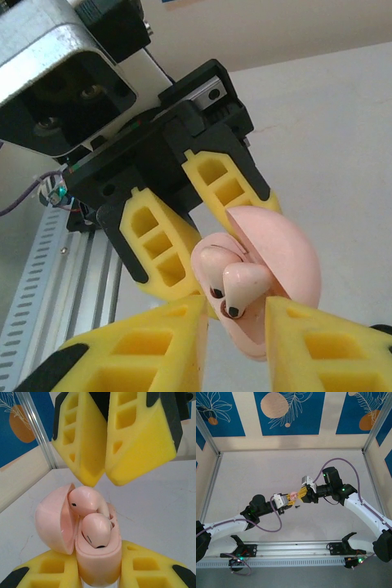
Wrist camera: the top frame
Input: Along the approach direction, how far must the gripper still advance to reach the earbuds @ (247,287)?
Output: 0.6 cm.
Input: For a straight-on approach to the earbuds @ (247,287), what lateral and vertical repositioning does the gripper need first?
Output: Right 0.3 cm, up 0.3 cm.
